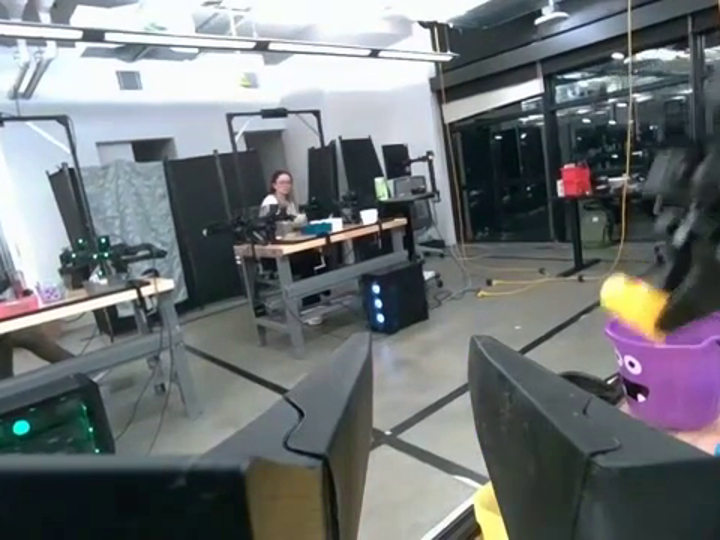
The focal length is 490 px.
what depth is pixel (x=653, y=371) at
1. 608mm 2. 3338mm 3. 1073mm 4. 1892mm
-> 1
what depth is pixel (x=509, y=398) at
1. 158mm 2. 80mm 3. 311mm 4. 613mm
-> 2
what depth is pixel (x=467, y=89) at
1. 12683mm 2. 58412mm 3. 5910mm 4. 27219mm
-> 3
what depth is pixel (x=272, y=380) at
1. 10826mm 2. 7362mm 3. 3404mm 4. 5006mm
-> 3
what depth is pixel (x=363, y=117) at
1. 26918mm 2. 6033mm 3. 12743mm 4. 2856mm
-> 2
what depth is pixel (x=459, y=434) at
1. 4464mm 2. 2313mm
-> 2
